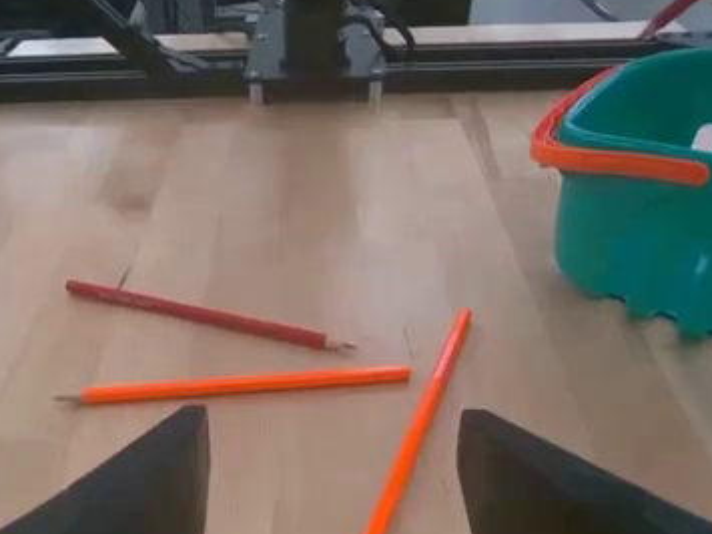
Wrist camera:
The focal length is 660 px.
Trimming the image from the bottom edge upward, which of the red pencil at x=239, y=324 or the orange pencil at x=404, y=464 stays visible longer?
the red pencil
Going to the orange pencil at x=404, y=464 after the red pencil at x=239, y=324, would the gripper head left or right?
right
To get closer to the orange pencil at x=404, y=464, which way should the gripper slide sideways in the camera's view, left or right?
right
